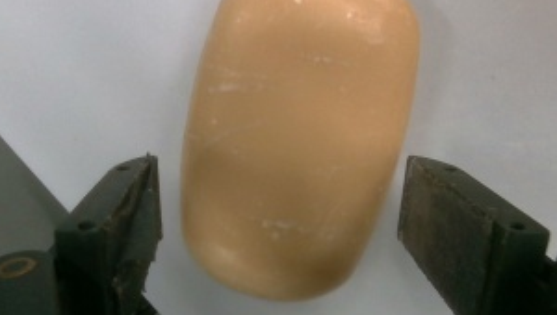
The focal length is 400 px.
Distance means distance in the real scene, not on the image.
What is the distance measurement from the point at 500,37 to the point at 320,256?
78mm

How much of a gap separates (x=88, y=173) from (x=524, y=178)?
135 mm

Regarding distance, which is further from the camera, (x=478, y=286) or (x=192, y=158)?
(x=192, y=158)

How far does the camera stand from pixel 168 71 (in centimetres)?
12.0

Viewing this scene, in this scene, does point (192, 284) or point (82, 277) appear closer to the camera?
point (82, 277)

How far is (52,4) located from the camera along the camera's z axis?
11.7 centimetres

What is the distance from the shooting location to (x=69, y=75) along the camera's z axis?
4.78 inches

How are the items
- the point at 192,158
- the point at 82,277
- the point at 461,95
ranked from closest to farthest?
1. the point at 82,277
2. the point at 192,158
3. the point at 461,95

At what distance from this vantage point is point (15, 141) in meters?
0.127

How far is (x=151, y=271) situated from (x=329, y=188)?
72mm

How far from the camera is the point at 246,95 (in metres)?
0.100

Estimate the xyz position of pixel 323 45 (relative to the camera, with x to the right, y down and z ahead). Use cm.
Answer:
(1.1, -2.7, 9.8)

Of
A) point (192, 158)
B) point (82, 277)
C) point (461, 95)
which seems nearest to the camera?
point (82, 277)

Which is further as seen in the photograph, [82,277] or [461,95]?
[461,95]

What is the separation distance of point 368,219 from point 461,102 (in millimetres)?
51

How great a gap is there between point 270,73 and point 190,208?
38 mm

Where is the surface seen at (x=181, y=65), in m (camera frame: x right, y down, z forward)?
(-0.029, -0.028, 0.119)

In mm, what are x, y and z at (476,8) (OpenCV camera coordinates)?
(54, -41, 115)

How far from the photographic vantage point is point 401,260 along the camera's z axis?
133 mm

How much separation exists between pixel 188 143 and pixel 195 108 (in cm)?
1.4

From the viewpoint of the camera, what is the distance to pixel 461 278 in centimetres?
7.8

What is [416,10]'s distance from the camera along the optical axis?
11.5cm

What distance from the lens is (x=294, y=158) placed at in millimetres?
103
